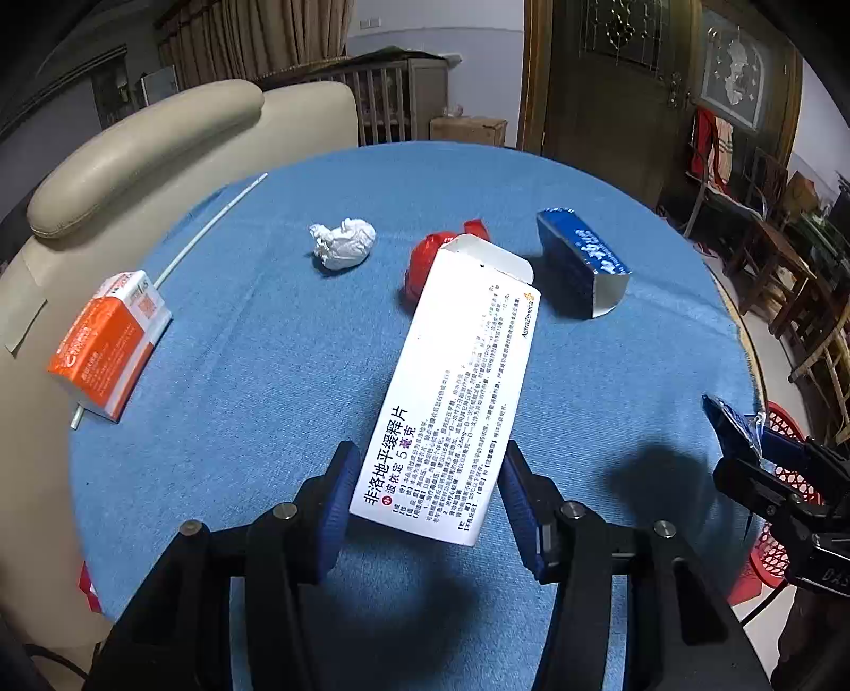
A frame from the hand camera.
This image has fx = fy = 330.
The real width of the long white medicine box is roughly four centimetres.
Of the pair the thin white stick and the blue tablecloth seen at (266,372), the one farther out is the thin white stick.
The camera sees the long white medicine box at a depth of eleven centimetres.
A string stretched from the blue tablecloth to the crumpled white tissue seen at (343,243) would measure thirteen centimetres.
